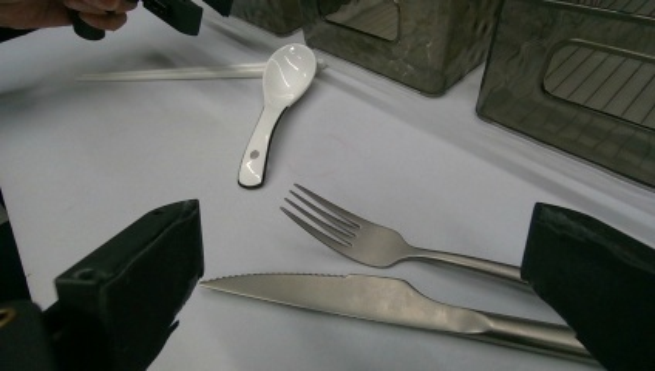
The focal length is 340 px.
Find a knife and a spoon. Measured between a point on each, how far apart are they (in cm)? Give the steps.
Knife: pixel (380, 299), depth ≈ 14.6 cm
Spoon: pixel (289, 71), depth ≈ 26.1 cm
Gap across the image ≈ 14.7 cm
Depth gap = 26.1 - 14.6 = 11.5 cm
Distance = √(gap across the image² + depth gap²) = √(14.7² + 11.5²) = 18.7 cm
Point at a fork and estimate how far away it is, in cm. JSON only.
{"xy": [362, 240], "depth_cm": 16.8}
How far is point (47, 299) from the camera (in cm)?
17.4
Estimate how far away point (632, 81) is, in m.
0.221
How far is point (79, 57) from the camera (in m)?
0.377
